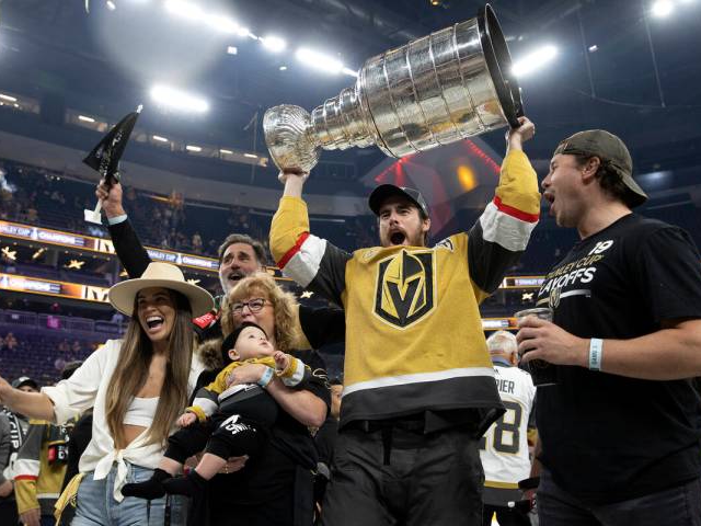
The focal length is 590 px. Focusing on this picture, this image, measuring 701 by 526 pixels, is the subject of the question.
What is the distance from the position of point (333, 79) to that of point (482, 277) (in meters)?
23.7

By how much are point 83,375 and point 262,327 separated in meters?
0.85

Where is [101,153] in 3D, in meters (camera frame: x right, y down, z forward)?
(-1.28, -0.56, 3.07)

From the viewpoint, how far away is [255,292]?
2754 mm

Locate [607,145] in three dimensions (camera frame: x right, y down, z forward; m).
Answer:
(0.90, -0.41, 2.09)

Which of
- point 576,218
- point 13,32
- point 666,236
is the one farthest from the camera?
point 13,32

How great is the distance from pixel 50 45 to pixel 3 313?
409 inches

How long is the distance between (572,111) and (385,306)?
26255 mm

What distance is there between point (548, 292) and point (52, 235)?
23396 millimetres

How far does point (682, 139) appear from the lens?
25.7 metres

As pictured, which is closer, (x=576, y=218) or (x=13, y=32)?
(x=576, y=218)

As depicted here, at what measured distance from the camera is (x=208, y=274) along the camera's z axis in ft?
85.3

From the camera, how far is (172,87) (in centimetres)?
2609

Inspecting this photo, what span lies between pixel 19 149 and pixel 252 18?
13602 millimetres

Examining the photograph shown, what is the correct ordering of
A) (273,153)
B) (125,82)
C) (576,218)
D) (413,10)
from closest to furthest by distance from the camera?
(576,218), (273,153), (413,10), (125,82)

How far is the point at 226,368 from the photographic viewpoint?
2.45 meters

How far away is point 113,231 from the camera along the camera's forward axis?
3306 millimetres

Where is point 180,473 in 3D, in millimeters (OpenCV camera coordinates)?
(-653, 809, 2285)

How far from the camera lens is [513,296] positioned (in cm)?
2891

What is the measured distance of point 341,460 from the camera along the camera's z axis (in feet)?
6.70

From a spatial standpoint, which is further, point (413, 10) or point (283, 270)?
point (413, 10)

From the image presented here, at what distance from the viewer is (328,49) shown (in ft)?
58.2

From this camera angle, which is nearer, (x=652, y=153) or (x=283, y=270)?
(x=283, y=270)
